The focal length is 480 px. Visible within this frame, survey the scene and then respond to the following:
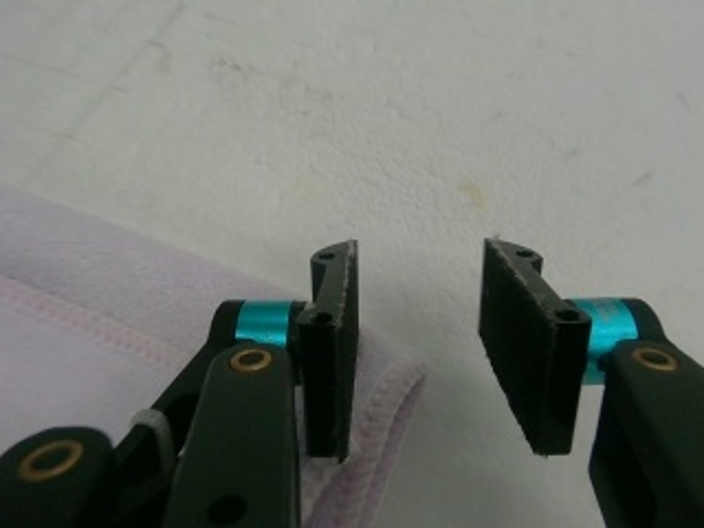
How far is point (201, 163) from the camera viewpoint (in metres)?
0.15

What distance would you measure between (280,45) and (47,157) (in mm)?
85

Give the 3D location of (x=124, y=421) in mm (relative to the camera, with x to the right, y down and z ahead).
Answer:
(-47, 33, 102)

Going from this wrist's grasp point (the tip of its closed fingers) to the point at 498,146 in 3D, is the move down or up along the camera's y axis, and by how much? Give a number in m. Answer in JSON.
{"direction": "up", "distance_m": 0.044}

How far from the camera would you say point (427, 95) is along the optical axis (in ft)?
0.53

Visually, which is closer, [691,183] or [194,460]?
[194,460]

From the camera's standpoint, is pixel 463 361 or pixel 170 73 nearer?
pixel 463 361

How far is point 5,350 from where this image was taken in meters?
0.12

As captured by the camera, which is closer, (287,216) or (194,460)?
(194,460)

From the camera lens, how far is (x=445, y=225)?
0.447ft

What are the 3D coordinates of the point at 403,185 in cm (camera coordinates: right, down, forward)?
(1.6, -2.3, 14.3)

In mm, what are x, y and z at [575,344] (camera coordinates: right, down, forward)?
(32, 12, 68)

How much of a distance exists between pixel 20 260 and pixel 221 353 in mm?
93

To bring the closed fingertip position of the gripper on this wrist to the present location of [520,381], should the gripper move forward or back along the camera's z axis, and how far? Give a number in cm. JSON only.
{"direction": "back", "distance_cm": 3.2}

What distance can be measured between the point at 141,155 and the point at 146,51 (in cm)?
4.8

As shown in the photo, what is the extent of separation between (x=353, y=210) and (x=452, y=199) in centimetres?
3.0

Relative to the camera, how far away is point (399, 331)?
4.78 inches

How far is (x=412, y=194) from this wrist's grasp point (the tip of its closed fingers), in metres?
0.04

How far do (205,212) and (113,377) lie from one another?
50mm

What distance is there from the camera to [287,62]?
168 millimetres

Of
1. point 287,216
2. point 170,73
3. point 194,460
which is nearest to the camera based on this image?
point 194,460

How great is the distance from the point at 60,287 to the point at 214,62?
0.299 ft

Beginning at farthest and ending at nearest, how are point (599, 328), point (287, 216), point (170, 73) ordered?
1. point (170, 73)
2. point (287, 216)
3. point (599, 328)

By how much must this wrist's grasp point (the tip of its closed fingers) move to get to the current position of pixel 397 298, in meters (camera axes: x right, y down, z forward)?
(-0.001, 0.003, 0.014)

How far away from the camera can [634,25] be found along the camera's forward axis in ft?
0.58

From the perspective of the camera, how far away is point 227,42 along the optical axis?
17.3 centimetres

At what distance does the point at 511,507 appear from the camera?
0.10 meters
